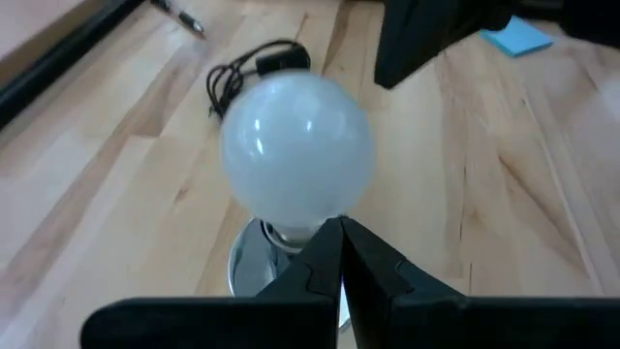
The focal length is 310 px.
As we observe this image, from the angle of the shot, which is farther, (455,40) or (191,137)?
(191,137)

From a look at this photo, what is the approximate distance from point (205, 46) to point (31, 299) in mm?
313

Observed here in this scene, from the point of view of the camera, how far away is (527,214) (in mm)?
258

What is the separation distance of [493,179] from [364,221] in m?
0.128

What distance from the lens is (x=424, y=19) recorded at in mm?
123

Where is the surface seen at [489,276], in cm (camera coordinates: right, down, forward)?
(12.8, 7.2, 22.6)

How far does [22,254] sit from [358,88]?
328 mm

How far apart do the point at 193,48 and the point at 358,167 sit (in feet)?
1.151

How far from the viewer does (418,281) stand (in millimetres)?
63

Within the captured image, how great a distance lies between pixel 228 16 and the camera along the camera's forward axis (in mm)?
438

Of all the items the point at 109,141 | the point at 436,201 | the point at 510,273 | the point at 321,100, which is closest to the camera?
the point at 321,100

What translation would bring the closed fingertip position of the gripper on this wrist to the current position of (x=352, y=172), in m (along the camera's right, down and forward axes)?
(0.005, -0.021, 0.010)

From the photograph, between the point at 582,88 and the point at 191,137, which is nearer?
the point at 191,137

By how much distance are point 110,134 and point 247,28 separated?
22.7 centimetres

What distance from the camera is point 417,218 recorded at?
25.3 centimetres

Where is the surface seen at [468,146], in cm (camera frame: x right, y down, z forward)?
(15.1, -3.0, 30.2)

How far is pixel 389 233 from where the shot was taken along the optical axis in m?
0.244

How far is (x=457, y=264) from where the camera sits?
9.07 inches

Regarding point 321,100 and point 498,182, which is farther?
point 498,182

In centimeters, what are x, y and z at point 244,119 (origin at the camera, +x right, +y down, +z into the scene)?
(-2.4, -2.0, 11.1)

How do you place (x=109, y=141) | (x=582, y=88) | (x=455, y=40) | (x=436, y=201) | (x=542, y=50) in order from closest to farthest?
(x=455, y=40), (x=436, y=201), (x=109, y=141), (x=582, y=88), (x=542, y=50)

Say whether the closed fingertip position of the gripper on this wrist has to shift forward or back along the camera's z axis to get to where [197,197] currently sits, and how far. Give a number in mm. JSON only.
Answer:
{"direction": "forward", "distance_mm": 149}

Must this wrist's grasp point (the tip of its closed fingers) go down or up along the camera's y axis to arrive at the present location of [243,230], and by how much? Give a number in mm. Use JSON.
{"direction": "down", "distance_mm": 21}

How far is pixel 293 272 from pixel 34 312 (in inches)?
9.14

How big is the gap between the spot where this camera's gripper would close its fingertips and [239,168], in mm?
42

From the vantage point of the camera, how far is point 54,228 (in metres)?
0.238

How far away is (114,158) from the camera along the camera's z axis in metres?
0.280
